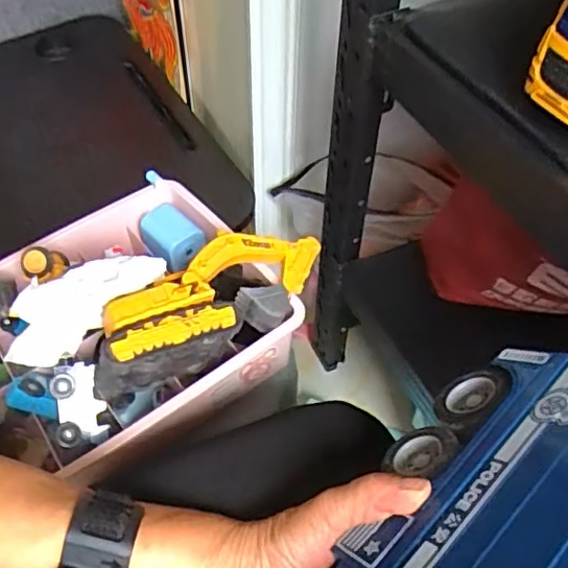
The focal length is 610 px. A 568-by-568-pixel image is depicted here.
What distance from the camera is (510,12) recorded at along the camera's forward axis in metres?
0.55

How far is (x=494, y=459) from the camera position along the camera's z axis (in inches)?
11.77

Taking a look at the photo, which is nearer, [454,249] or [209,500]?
[209,500]

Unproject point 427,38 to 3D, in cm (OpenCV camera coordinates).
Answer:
(11.5, -20.3, 53.5)

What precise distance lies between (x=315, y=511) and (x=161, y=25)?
2.590 ft

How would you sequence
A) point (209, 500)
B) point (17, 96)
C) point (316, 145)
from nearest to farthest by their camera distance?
point (209, 500) < point (316, 145) < point (17, 96)

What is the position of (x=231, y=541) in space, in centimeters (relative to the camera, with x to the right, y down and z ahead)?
(-3.0, 14.0, 32.1)

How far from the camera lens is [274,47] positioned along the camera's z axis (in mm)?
743

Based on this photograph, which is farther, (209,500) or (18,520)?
(209,500)

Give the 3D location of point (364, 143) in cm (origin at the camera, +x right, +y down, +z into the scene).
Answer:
(7.5, -13.8, 62.4)

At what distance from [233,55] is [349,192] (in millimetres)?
560

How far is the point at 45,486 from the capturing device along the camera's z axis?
0.32 metres

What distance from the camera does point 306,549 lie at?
1.021 ft

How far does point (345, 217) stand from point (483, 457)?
0.42 meters

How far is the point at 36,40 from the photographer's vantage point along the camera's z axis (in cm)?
102.8

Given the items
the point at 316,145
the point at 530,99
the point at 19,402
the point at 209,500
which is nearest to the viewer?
the point at 209,500

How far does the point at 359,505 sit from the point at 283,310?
233 mm

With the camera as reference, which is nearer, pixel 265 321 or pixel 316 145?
pixel 265 321

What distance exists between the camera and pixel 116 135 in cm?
89.6

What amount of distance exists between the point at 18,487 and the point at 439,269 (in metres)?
0.51

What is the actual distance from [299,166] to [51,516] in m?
0.62

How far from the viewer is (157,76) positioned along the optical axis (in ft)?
3.21

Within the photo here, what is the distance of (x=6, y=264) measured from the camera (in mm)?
561
